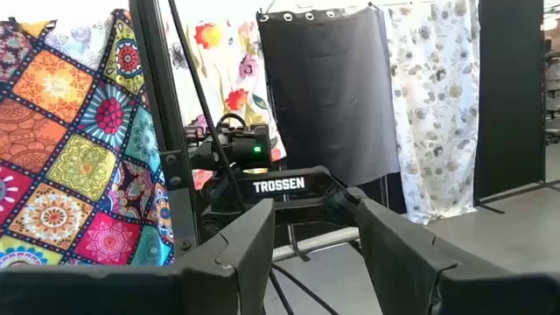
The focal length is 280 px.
Question: If I'm looking through this camera, how far away is the surface at (315, 21)? Roughly is fine.
Answer: about 7ft

Question: Distance of the surface at (542, 24) from the lens? Roughly is fine.
Answer: about 8ft

Question: I'm trying to tell which is farther from the camera, the surface at (476, 180) or the surface at (252, 237).
Answer: the surface at (476, 180)

Question: Can you tell me whether the surface at (406, 184) or the surface at (30, 164) is closer to the camera?
Answer: the surface at (30, 164)

Question: Check whether the distance from the camera to the surface at (52, 183) is below 3.4ft. Write 1 for yes and 0 for no.
Answer: 1

Question: How far is it from the surface at (30, 164) over to the surface at (315, 21)? Roughly is fine.
Answer: about 7ft

Question: What's the as-the-crow-flies distance from the surface at (252, 237) to the surface at (406, 184)? Roughly is fine.
Answer: about 9ft

